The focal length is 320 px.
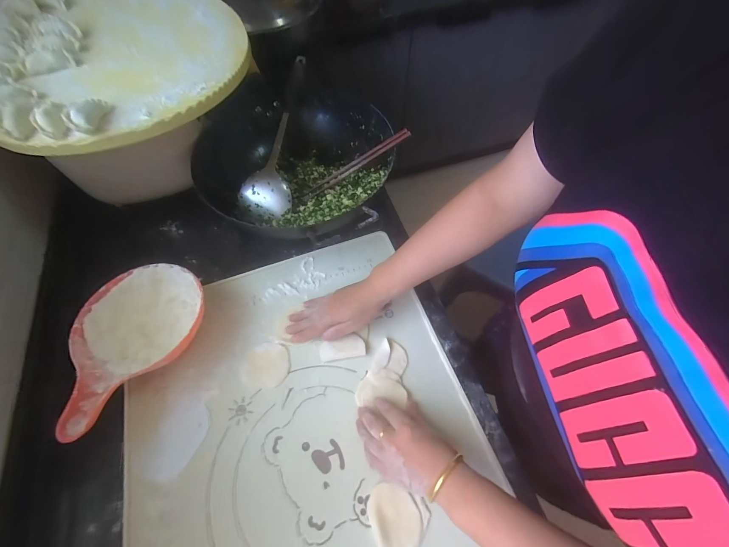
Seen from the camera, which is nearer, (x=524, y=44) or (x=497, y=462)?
(x=497, y=462)

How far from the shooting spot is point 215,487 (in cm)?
38.7

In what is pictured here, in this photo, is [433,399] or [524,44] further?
[524,44]

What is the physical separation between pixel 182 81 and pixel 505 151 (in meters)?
1.563

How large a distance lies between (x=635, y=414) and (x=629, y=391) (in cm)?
1.2

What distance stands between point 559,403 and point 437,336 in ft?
0.815

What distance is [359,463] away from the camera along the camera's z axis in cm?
39.2

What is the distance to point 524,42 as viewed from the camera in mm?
1172

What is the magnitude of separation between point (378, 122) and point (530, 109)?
3.830 feet

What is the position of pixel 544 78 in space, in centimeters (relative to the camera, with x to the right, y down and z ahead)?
(73.1, -79.2, 128.4)

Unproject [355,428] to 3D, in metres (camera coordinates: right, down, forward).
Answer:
(-0.012, 0.203, 0.411)

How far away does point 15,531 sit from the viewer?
431mm

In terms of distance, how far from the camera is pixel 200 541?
36.2 centimetres

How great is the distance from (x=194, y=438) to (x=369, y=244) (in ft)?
1.223

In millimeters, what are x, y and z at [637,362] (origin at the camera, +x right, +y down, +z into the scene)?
(153, 50, 177)

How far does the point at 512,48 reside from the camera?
3.816 ft

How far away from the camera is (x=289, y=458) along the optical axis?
397mm

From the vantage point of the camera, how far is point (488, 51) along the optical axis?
1.127m

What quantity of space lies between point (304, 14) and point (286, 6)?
0.041 metres

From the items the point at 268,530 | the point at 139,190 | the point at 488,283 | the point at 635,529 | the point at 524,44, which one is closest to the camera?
the point at 635,529

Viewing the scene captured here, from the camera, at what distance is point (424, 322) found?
47.8cm

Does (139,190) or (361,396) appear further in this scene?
(139,190)

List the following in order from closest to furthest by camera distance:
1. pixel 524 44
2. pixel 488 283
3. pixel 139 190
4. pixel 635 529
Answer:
1. pixel 635 529
2. pixel 139 190
3. pixel 488 283
4. pixel 524 44
